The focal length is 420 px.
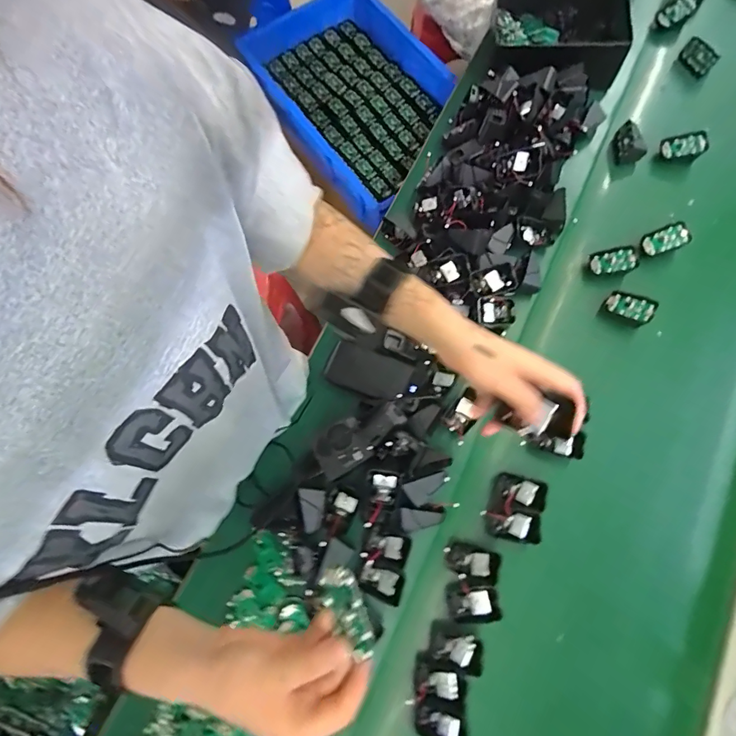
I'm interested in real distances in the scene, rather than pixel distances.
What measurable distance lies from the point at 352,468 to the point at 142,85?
0.498 metres

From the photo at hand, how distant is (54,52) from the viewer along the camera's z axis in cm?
17.6

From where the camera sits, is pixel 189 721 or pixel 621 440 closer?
pixel 189 721

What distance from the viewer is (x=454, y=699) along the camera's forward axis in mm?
541

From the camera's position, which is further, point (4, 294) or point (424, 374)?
point (424, 374)

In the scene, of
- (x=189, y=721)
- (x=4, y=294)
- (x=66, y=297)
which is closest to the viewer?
(x=4, y=294)

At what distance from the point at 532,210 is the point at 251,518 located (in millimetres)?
669

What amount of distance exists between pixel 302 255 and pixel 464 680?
1.854 ft

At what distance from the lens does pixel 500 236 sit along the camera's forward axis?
704 millimetres

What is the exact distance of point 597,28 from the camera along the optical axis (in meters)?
0.829

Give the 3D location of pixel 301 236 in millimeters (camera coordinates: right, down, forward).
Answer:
(-63, -125, 404)

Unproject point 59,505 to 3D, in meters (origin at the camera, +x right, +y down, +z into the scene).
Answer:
(-0.173, 0.077, 0.237)

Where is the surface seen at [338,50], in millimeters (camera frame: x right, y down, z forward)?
(-85, -906, 1215)

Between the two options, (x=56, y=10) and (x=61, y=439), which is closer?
(x=56, y=10)

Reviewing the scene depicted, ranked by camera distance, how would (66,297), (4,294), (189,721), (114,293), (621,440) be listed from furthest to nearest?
1. (621,440)
2. (189,721)
3. (114,293)
4. (66,297)
5. (4,294)

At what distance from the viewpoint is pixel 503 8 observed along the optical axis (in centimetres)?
83.2

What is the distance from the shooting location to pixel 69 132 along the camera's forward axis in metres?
0.186

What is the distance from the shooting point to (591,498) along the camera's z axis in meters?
0.652

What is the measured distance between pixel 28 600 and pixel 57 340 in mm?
316

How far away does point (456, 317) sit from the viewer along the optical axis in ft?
1.272

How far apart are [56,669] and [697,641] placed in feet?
2.497

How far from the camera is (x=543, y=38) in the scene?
808mm

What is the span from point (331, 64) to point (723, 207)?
104.0cm
